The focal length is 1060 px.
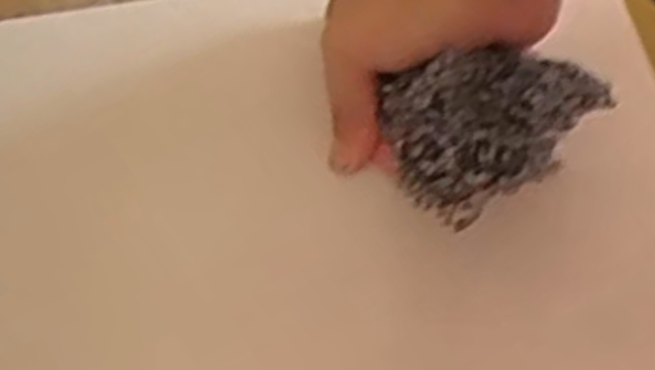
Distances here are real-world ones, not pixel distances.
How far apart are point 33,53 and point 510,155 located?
8.32 inches

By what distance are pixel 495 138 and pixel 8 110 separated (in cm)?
20.3

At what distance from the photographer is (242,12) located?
1.529 feet

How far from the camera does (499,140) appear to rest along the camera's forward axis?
36.7 cm

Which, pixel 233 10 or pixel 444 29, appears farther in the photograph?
pixel 233 10

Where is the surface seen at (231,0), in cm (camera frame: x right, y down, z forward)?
(-4.2, -8.1, 46.6)

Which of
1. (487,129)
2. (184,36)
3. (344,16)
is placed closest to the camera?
(487,129)

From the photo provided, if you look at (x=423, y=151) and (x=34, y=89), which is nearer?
(x=423, y=151)

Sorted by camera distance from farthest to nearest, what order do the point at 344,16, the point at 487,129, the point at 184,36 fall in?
the point at 184,36, the point at 344,16, the point at 487,129

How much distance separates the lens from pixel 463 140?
1.200 ft

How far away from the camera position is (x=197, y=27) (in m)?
0.461

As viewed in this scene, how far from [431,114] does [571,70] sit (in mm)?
64

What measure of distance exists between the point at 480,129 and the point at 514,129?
0.040ft

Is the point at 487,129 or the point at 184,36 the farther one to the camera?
the point at 184,36

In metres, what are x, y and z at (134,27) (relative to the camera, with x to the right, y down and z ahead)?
(-0.084, -0.069, 0.458)

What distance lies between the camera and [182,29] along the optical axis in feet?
1.515

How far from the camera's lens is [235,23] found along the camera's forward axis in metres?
0.465

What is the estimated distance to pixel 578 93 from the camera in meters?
0.393

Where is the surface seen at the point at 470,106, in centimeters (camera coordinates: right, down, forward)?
(5.0, -2.8, 37.6)

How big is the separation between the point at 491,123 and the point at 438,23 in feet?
0.139

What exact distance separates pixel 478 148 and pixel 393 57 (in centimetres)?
5.5

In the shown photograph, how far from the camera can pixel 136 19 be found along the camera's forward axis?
0.459 metres

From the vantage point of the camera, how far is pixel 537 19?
398mm
